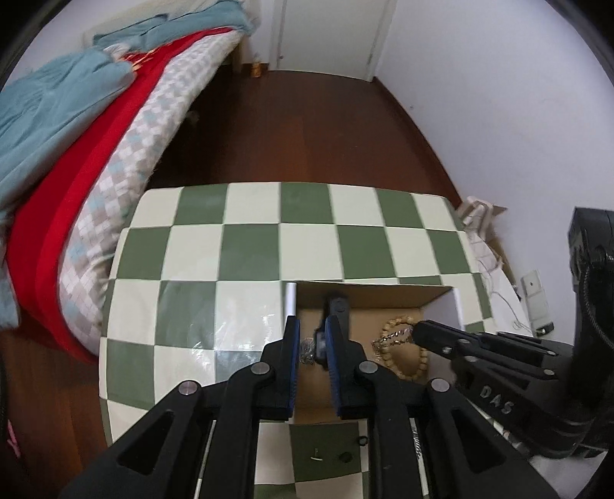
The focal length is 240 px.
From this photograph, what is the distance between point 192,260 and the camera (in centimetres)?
26.8

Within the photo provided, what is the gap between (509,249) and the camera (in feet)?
2.209

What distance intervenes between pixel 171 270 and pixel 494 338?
0.335m

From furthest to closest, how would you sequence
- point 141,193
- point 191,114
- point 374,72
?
point 374,72, point 191,114, point 141,193

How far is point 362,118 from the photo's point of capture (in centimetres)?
133.8

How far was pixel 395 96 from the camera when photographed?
1458 millimetres

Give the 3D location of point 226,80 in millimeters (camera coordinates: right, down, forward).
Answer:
(-640, -1365, 1455)

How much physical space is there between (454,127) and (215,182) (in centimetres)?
120.4

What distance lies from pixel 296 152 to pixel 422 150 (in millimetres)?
791

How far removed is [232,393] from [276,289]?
0.683ft

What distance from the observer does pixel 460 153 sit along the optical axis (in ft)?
3.073

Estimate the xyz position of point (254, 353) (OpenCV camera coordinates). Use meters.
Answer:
(-0.055, 0.109, 0.228)

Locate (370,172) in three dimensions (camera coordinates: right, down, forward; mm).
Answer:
(306, -374, 1065)

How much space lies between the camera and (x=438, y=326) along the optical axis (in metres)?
0.144

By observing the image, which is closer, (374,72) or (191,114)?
(191,114)

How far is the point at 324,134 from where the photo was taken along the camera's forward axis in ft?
3.826

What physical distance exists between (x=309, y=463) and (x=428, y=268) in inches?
11.73

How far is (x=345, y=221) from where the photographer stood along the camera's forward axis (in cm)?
32.6

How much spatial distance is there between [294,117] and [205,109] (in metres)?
0.570

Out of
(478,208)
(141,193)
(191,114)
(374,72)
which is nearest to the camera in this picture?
(141,193)

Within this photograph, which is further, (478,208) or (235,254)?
(478,208)

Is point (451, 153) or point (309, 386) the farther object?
point (451, 153)

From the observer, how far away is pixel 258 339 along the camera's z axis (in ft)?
0.774
